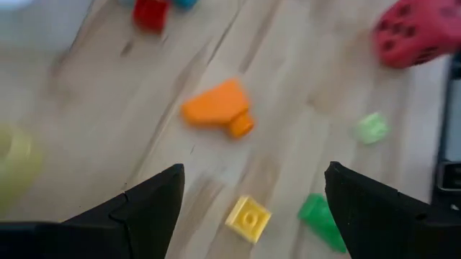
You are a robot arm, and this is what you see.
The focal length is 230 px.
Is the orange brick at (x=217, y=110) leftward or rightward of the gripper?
Left

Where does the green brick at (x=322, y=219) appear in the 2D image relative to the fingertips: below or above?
Below

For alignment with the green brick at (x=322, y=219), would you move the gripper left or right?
Right

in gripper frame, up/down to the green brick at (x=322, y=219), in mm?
Down 114 millimetres

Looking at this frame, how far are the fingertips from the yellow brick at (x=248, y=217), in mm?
138 millimetres

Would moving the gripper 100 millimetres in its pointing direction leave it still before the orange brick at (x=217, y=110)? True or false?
True

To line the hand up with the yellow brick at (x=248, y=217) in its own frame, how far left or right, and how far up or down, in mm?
Right 6 millimetres / down 103 millimetres

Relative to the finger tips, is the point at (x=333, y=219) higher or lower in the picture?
Lower

